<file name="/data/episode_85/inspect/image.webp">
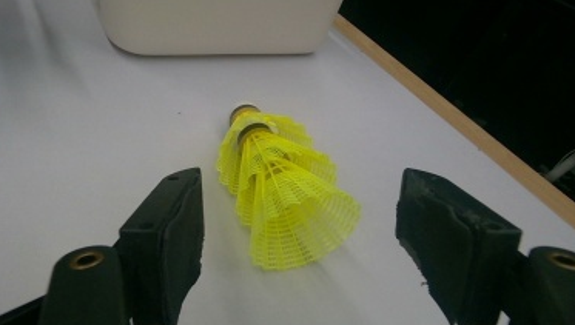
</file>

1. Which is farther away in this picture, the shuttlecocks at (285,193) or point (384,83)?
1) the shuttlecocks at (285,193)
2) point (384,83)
2)
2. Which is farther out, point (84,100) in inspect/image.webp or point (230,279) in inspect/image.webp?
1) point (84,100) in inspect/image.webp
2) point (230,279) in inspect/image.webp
1)
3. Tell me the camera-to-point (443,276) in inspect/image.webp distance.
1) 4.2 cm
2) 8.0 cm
2)
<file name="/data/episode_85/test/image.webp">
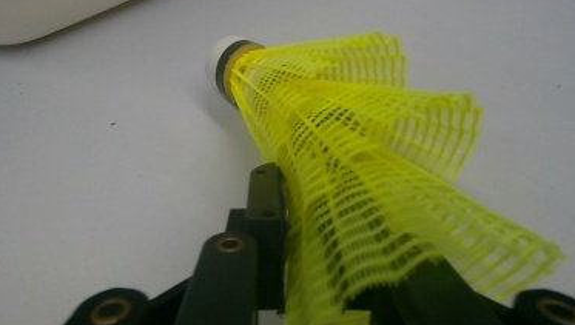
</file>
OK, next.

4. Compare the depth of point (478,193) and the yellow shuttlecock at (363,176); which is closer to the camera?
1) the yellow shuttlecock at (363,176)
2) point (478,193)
1)
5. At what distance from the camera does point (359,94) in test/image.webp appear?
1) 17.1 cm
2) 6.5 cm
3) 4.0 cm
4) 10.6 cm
4)
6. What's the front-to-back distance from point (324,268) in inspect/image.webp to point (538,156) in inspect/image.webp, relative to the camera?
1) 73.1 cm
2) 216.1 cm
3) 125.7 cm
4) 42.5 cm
3)
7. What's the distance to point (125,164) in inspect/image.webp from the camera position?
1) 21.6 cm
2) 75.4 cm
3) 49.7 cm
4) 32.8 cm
1)
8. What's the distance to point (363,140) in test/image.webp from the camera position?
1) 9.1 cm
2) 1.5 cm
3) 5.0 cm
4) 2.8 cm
1)
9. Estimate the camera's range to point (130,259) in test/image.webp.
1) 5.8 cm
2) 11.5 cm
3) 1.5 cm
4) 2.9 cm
2)
